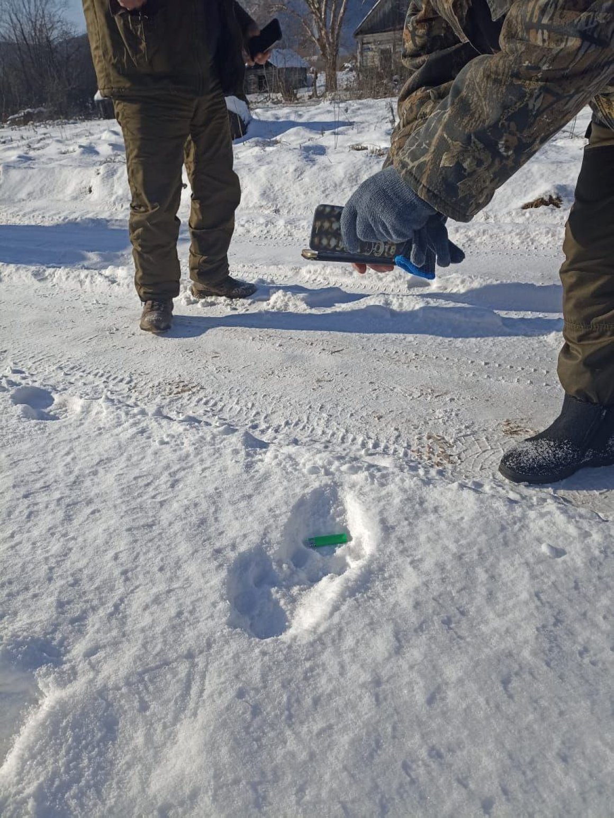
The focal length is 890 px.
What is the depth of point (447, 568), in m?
1.59
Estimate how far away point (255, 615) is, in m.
1.55
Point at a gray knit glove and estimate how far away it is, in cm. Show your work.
Pixel: (396, 220)
Opposite edges: (351, 197), (463, 254)
Size in the image = √((463 - 351)² + (254 - 197)²) = 126 px
Real size ≈ 22.7 cm
Distance = focal length × real size / size in the image = 890 × 22.7 / 126 = 160.3 cm
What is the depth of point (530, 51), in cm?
142.0
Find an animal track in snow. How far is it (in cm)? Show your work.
Pixel: (301, 570)
Opposite edges: (242, 629), (361, 510)
Size in the image = √((361 - 242)² + (629 - 510)²) = 168 px
Real size ≈ 30.6 cm
Distance = focal length × real size / size in the image = 890 × 30.6 / 168 = 162.1 cm
